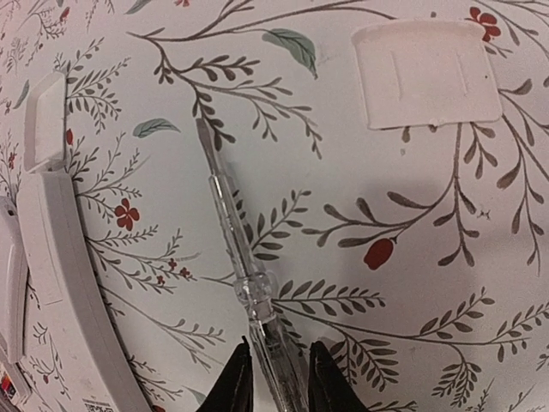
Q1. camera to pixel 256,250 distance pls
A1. Roughly 3.9 inches

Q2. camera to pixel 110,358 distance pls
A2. Roughly 4.2 inches

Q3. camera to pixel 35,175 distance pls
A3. Roughly 4.2 inches

